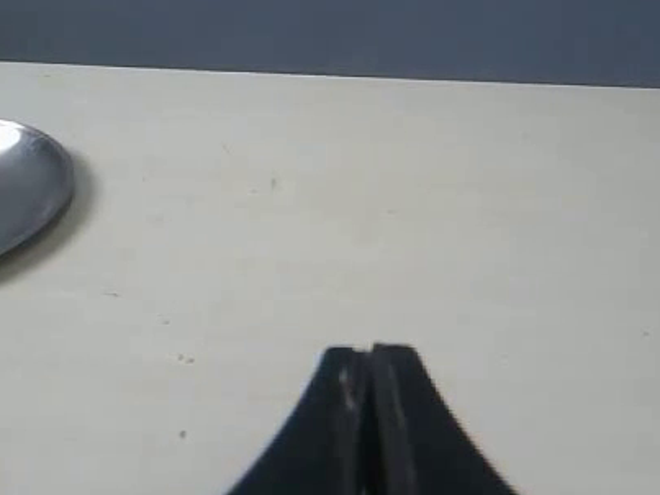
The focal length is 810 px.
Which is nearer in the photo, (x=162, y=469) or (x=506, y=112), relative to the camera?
(x=162, y=469)

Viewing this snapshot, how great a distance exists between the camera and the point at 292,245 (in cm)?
49.5

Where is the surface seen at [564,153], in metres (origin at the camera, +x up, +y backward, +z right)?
(0.070, -0.587, 0.174)

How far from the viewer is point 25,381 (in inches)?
16.08

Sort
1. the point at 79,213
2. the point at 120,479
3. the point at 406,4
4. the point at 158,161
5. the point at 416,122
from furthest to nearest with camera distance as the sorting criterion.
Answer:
the point at 406,4 → the point at 416,122 → the point at 158,161 → the point at 79,213 → the point at 120,479

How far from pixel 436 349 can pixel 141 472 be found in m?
0.154

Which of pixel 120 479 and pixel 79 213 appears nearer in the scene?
pixel 120 479

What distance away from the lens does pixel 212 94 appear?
658 millimetres

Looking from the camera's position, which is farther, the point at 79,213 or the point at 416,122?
the point at 416,122

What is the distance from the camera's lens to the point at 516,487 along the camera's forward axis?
1.169 ft

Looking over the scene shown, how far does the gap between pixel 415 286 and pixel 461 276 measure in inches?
1.16

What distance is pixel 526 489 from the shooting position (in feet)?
1.167

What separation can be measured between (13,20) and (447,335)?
695 millimetres

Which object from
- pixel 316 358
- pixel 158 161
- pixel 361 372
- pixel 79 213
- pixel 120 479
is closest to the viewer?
pixel 361 372

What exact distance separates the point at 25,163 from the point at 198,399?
248mm

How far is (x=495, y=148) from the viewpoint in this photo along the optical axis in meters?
0.590

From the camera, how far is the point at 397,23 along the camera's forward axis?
0.905 m

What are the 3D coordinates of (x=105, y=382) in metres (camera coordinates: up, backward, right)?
(-0.065, -0.407, -0.108)

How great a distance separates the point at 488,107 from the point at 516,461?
0.349 metres

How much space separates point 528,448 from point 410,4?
2.079ft

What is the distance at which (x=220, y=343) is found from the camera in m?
0.428

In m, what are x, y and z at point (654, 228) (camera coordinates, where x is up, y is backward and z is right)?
(0.012, -0.510, 0.208)

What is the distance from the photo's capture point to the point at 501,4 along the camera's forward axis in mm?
891
